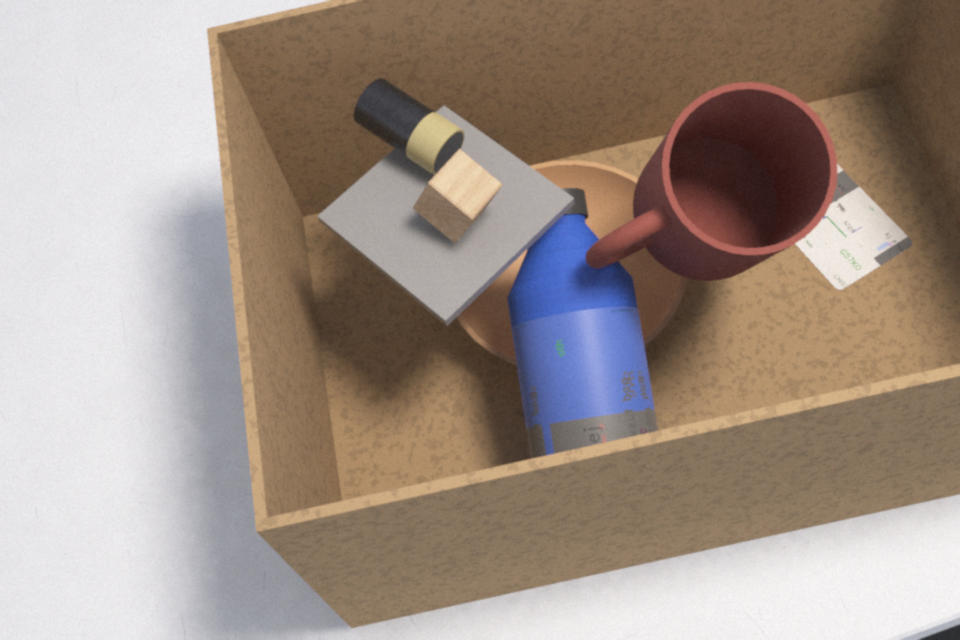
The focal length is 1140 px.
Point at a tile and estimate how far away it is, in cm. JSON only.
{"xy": [425, 248], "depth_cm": 54.5}
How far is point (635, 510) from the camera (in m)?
0.50
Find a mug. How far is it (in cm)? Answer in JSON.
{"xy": [729, 185], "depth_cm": 57.2}
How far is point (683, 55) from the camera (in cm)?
63.7
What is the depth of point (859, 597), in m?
0.56
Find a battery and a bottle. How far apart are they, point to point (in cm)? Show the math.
Battery: at (408, 125), depth ≈ 54.7 cm
Bottle: at (578, 343), depth ≈ 53.3 cm
Gap in the image plane ≈ 13.2 cm
Depth gap = 54.7 - 53.3 = 1.4 cm
Total distance = √(gap in the image plane² + depth gap²) = √(13.2² + 1.4²) = 13.3 cm
